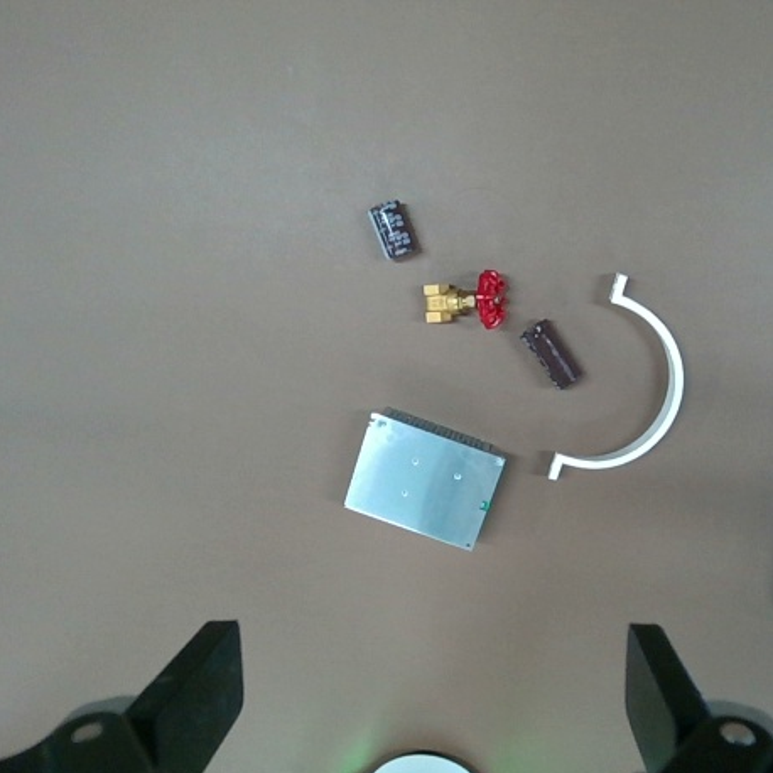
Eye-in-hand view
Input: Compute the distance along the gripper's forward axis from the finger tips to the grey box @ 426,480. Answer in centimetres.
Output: 44.6 centimeters
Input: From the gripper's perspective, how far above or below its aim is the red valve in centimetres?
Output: Up: 13.6 centimeters
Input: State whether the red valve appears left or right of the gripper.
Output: Right
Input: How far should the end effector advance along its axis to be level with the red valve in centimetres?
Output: 41.8 centimeters
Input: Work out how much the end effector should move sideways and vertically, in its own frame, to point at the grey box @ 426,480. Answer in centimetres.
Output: Left: 3.6 centimeters, down: 4.0 centimeters
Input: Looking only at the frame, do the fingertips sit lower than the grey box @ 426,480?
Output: Yes
